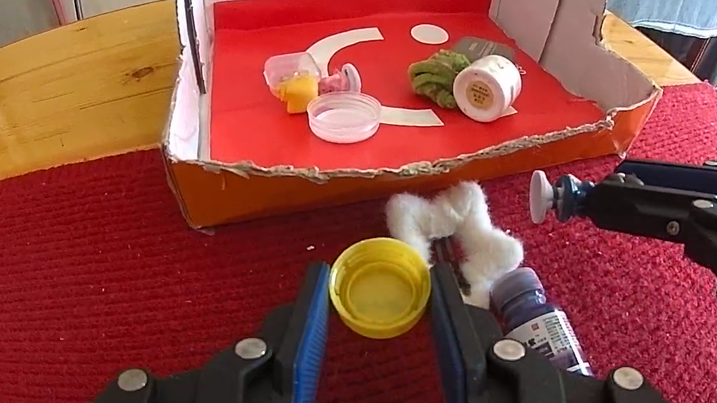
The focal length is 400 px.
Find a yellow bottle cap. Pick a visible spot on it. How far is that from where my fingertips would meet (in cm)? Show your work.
Where the fingertips would meet: at (378, 277), depth ≈ 13.1 cm
Yellow bottle cap: at (380, 296), depth ≈ 12.0 cm
Forward = object depth − fingertip depth = 12.0 − 13.1 = -1.1 cm
Right of the fingertips ≈ 0.1 cm
Down from the fingertips ≈ 0.4 cm
Distance = √(forward² + right² + down²) = √((-1.1)² + 0.1² + 0.4²) = 1.2 cm
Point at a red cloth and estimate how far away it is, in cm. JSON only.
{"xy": [50, 308], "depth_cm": 13.1}
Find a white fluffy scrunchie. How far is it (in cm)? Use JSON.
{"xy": [461, 233], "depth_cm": 17.4}
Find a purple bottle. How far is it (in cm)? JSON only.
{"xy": [536, 318], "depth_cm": 13.3}
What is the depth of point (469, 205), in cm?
17.7
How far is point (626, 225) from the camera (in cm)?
13.0
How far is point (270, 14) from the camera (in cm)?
30.6
